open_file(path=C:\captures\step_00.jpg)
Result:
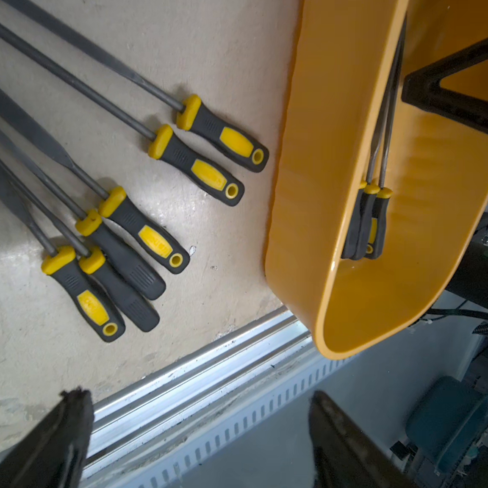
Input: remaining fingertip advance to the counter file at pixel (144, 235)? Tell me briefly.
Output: Around 7.4 cm to go.
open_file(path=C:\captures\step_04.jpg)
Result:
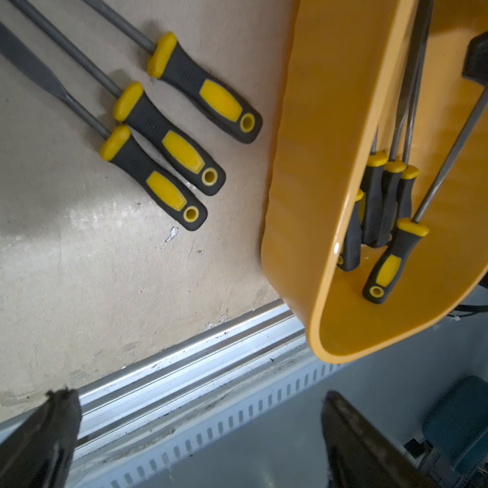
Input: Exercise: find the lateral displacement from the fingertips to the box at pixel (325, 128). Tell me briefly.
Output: Best guess: 5.1 cm right.
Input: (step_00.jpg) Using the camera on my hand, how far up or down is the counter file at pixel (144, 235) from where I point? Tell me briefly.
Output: Go 2.5 cm up.
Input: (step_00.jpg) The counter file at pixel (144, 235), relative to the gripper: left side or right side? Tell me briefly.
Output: For the counter file at pixel (144, 235), it's left.
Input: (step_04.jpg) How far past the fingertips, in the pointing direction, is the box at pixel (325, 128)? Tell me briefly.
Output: That'd be 6.2 cm.
